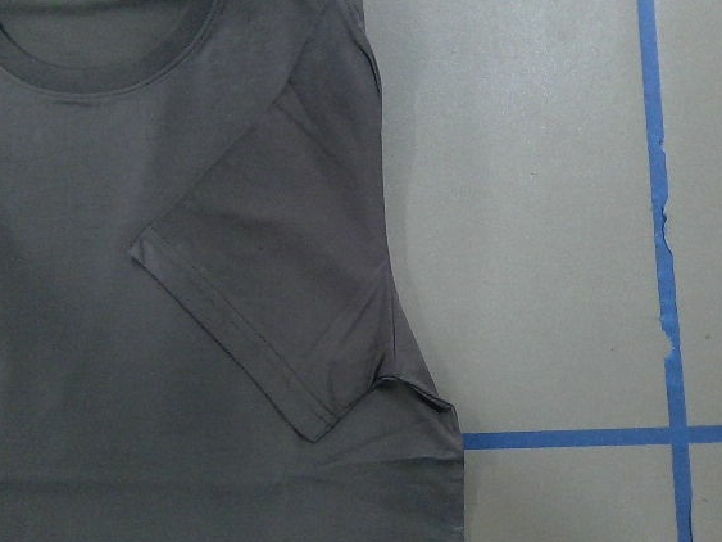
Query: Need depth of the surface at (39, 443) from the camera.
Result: From where the picture was taken, the surface at (39, 443) is about 39.2 cm away.
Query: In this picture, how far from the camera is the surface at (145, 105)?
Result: The z-distance from the camera to the surface at (145, 105) is 40.1 cm.
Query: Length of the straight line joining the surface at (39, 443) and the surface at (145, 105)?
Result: The 3D distance between the surface at (39, 443) and the surface at (145, 105) comes to 23.2 cm.
